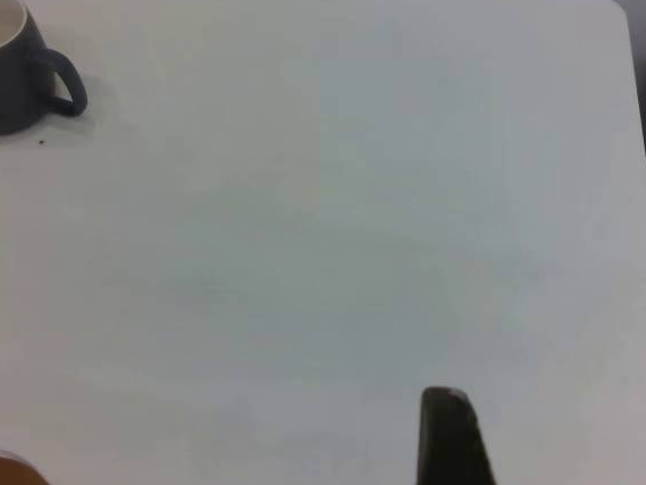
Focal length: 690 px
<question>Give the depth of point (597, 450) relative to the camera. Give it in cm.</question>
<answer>48.6cm</answer>
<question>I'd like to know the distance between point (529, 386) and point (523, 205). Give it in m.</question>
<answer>0.161m</answer>
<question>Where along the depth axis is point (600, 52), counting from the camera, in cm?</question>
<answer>69.6cm</answer>
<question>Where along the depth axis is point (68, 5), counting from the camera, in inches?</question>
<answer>25.5in</answer>
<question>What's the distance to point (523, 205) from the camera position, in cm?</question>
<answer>58.9cm</answer>
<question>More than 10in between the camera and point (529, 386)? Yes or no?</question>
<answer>Yes</answer>
